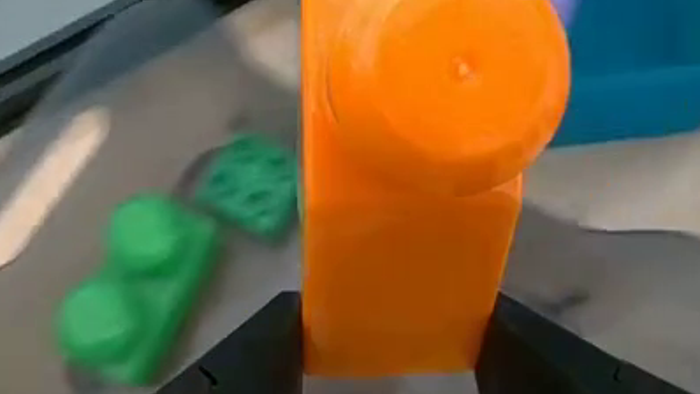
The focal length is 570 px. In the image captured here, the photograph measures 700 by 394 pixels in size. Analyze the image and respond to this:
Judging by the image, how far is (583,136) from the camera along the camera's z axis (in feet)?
0.746

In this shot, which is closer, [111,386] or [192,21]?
[111,386]

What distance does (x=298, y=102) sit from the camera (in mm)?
251

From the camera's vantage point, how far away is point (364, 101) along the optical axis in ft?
0.210

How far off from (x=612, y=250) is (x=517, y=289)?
42 millimetres

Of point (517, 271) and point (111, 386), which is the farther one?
point (517, 271)

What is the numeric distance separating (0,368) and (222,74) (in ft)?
0.481

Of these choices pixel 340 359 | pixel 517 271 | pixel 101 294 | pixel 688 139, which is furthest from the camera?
pixel 688 139

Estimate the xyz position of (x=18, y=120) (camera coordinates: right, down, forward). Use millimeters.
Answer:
(-141, -33, 237)

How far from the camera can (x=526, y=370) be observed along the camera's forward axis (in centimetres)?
8.0

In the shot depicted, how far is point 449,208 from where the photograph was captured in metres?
0.079

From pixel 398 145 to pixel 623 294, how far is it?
0.623ft

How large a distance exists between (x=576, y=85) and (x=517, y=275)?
7.7 cm

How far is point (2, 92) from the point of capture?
223mm

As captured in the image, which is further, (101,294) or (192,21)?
(192,21)

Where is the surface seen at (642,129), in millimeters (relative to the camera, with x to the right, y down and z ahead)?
(116, -27, 231)

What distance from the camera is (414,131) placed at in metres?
0.064

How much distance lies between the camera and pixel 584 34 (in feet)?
0.860

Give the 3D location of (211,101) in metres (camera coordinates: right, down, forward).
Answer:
(-0.060, -0.041, 0.246)

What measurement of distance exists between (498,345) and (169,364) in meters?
0.153

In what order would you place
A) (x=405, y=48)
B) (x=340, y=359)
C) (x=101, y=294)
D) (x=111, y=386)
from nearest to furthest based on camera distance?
1. (x=405, y=48)
2. (x=340, y=359)
3. (x=101, y=294)
4. (x=111, y=386)

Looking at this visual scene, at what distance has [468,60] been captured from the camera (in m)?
0.064

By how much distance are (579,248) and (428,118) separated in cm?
18.4
